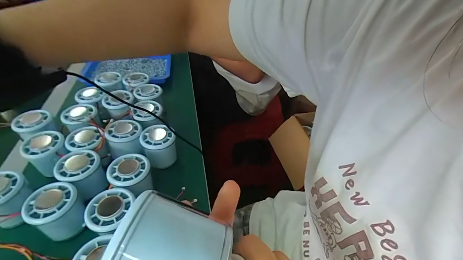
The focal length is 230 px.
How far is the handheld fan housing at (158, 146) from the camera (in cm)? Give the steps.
Opposite edges: (158, 124), (158, 169)
Real size ~ 7.8 cm
Size in the image = 169 - 124 = 45 px
Distance from the camera = focal length * real size / size in the image = 230 * 7.8 / 45 = 39.9 cm
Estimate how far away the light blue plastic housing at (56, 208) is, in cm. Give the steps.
Opposite edges: (20, 211), (84, 211)
Real size ~ 8.3 cm
Size in the image = 84 - 20 = 64 px
Distance from the camera = focal length * real size / size in the image = 230 * 8.3 / 64 = 29.8 cm
